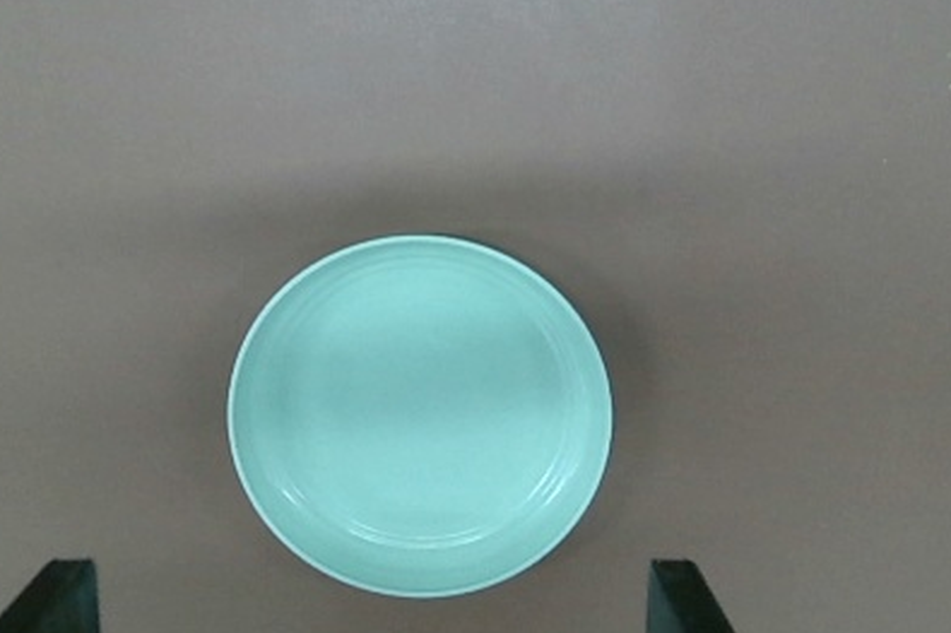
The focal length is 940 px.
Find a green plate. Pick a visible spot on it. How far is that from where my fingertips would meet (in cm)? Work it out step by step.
Where the fingertips would meet: at (375, 580), depth ≈ 16.4 cm
Green plate: at (422, 407), depth ≈ 49.7 cm
Forward = object depth − fingertip depth = 49.7 − 16.4 = 33.3 cm
Right of the fingertips ≈ 0.4 cm
Down from the fingertips ≈ 3.4 cm
Distance = √(forward² + right² + down²) = √(33.3² + 0.4² + 3.4²) = 33.5 cm
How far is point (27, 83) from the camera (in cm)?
47.5
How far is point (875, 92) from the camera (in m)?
0.470
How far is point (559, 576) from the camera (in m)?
0.518
